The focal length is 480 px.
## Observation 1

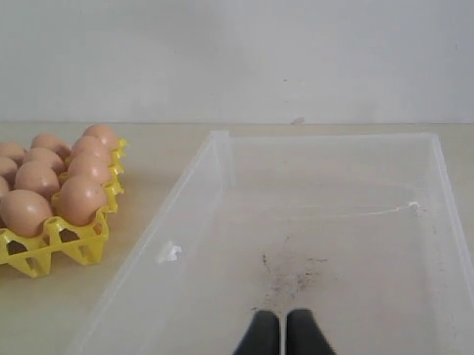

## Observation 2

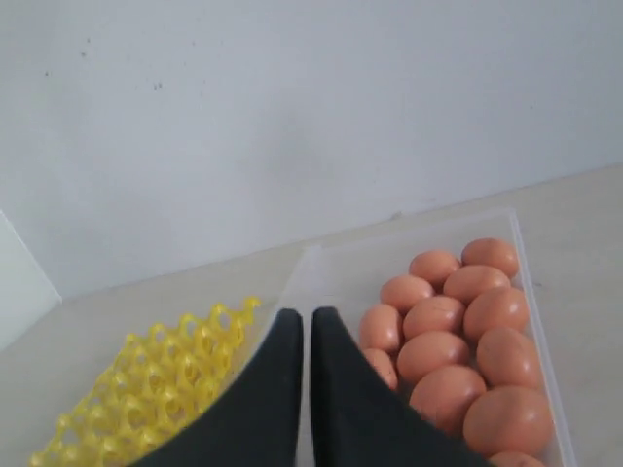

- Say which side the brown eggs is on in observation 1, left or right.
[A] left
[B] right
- [A] left
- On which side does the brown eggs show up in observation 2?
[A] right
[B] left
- [A] right
